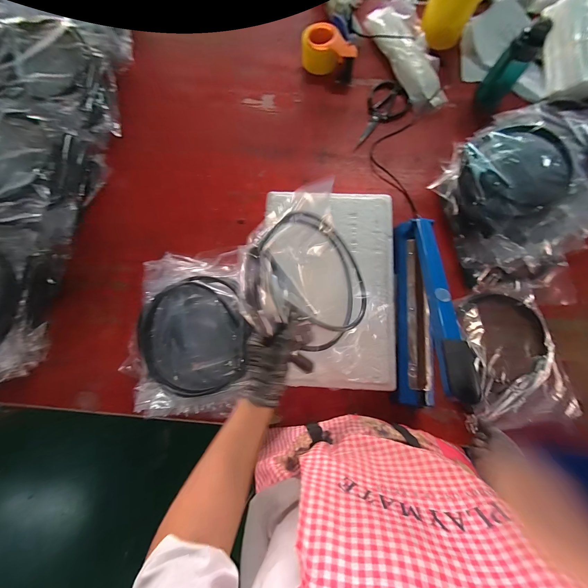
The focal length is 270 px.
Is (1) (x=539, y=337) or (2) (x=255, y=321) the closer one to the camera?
(2) (x=255, y=321)

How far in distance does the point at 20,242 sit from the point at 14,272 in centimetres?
6.3

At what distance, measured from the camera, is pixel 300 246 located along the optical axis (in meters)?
0.419

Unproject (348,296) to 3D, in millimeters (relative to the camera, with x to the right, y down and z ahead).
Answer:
(101, 5, 493)

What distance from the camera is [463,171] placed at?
61.4 cm

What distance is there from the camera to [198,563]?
248 mm

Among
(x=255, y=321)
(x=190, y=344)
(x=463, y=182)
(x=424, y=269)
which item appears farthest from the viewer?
(x=463, y=182)

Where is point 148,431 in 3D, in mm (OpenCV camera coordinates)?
(-804, 760, 1489)

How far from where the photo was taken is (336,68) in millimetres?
708

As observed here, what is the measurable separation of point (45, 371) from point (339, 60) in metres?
1.018

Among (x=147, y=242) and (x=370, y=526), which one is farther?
(x=147, y=242)

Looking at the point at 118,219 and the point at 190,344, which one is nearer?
the point at 190,344

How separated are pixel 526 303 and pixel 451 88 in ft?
1.919

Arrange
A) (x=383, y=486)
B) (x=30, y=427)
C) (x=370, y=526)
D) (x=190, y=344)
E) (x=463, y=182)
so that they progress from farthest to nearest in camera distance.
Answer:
1. (x=30, y=427)
2. (x=463, y=182)
3. (x=190, y=344)
4. (x=383, y=486)
5. (x=370, y=526)

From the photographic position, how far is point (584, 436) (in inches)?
21.20

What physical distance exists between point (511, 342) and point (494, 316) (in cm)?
6.5

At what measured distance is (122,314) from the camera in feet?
2.009

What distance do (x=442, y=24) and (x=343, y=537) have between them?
1092 mm

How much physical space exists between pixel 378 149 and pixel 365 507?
0.759 metres

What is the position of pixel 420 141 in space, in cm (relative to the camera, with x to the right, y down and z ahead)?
(33.4, -40.2, 71.1)

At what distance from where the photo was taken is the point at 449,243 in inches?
25.44

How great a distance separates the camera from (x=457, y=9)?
0.668 m

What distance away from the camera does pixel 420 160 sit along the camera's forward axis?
2.318 feet
